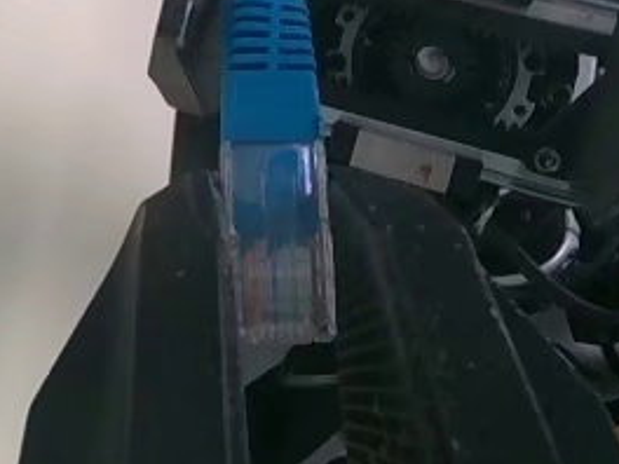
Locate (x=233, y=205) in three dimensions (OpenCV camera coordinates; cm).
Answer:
(-0.8, -0.3, 9.6)

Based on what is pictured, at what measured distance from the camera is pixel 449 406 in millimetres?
66

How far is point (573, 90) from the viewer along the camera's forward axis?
175mm

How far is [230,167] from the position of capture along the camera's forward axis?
98mm

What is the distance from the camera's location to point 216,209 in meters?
0.089

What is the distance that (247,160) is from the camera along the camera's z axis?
9.8 centimetres

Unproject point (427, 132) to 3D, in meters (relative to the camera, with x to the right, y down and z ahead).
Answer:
(0.021, -0.018, 0.171)

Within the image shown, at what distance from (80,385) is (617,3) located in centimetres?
13.4

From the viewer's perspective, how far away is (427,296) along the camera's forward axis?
7.5 centimetres

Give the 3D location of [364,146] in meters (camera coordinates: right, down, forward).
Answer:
(0.010, -0.016, 0.171)

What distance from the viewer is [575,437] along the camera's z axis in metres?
0.067

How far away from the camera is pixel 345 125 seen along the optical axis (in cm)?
17.0

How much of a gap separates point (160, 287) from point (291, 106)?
33 millimetres

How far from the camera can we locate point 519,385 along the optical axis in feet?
0.227
